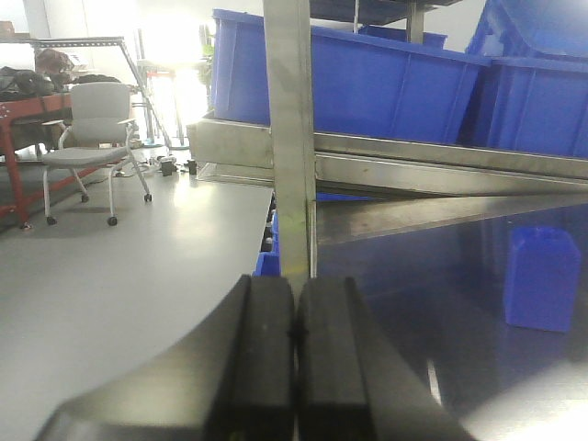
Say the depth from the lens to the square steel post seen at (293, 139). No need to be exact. 2 feet.
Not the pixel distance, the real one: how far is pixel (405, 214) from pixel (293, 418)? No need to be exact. 2 feet.
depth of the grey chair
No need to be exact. 10 feet.
